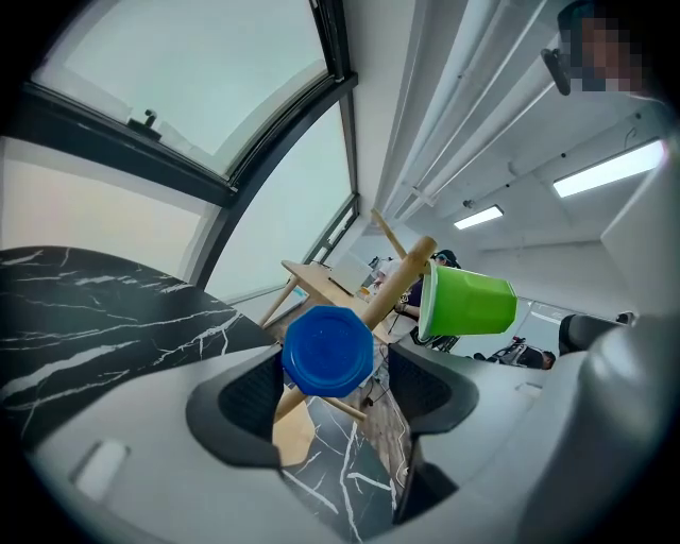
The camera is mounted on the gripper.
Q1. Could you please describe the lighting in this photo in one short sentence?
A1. The scene is brightly lit, with glowing ceiling lights and large pale windows.

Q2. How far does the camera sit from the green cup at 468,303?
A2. approx. 9.9 cm

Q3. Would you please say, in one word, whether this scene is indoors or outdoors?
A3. Indoors

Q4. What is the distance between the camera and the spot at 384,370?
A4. approx. 181.4 cm

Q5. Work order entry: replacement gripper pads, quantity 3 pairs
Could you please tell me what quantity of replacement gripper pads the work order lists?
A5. The work order lists 3 pairs of replacement gripper pads.

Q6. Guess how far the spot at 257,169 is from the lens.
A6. approx. 58.0 cm

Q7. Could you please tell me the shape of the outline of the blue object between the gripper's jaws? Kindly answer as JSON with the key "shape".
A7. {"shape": "octagon"}

